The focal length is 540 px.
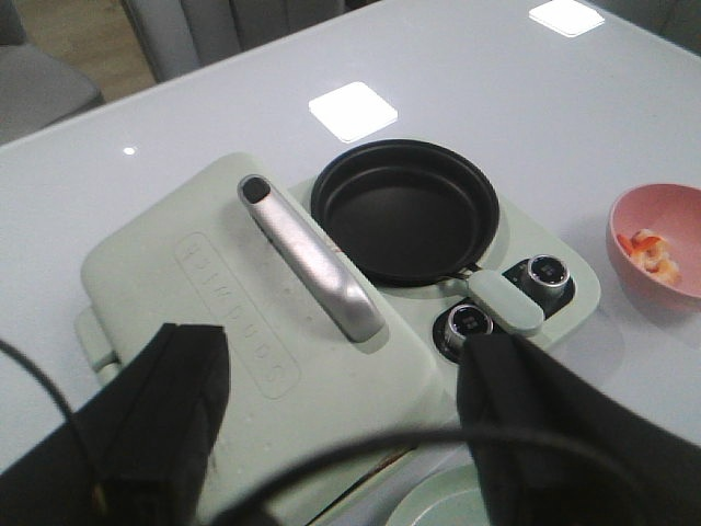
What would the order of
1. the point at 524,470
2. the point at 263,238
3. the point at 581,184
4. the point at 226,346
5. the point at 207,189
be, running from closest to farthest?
the point at 524,470
the point at 226,346
the point at 263,238
the point at 207,189
the point at 581,184

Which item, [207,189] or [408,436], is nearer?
[408,436]

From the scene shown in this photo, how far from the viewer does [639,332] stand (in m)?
0.48

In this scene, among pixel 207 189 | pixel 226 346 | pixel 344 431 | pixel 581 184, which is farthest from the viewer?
pixel 581 184

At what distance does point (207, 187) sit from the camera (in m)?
0.41

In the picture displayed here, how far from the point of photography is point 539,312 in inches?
14.78

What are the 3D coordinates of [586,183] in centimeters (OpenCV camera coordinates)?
(26.1, -6.1, 60.0)

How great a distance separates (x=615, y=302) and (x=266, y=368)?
1.124 feet

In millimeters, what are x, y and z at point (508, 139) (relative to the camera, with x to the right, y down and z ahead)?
(188, -118, 645)

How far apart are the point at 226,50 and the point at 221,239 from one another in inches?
37.25

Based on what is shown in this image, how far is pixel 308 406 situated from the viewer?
0.31m

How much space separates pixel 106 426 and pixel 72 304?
47.3 centimetres

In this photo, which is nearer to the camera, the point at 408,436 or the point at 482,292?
the point at 408,436

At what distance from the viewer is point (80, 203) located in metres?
0.57

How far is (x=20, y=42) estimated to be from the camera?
1.29 m

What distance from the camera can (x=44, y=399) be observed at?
17.34 inches

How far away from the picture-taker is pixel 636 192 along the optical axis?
50.7 cm

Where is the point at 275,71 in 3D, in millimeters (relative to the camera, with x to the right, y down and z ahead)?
(-102, -225, 726)

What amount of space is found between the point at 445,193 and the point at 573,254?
125 millimetres

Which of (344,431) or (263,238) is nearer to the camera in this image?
(344,431)

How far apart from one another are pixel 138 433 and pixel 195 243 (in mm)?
322

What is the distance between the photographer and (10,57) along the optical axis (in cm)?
125.3

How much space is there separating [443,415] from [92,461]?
12.48 inches
